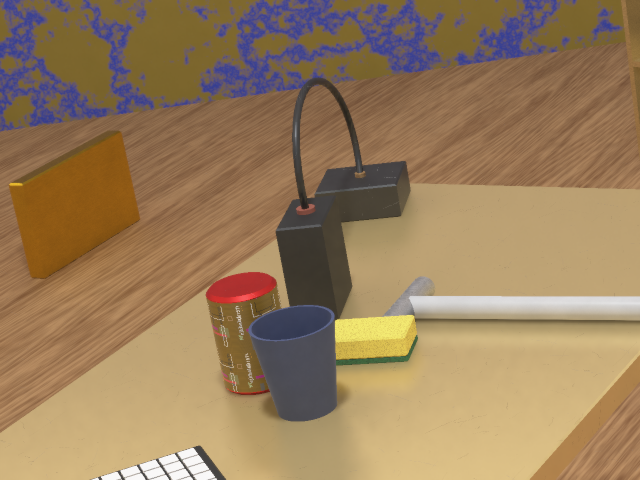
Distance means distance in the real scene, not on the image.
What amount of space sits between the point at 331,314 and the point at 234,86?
3.628m

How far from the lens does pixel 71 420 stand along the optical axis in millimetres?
1870

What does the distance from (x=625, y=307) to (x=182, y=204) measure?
2712mm

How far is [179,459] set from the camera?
170.8 centimetres

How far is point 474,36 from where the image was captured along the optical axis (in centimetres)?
523.4

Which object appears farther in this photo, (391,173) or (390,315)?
(391,173)

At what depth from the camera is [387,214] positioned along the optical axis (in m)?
2.291

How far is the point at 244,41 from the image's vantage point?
5299 mm

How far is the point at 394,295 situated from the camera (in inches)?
80.42

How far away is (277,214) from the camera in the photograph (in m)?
4.280

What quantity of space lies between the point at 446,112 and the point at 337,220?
9.300 feet

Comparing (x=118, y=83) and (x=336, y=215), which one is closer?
(x=336, y=215)

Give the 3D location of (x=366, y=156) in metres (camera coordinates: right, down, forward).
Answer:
(0.119, -0.213, 4.591)

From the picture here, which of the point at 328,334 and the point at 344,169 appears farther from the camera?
the point at 344,169

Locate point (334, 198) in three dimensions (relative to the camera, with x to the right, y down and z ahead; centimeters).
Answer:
(1.6, -4.7, 203.9)

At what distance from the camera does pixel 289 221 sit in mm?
1987

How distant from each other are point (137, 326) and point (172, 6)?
1.757 metres

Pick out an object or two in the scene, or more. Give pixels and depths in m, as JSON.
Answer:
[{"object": "cup", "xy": [298, 360], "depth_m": 1.740}, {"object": "hammer", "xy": [510, 306], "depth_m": 1.905}]
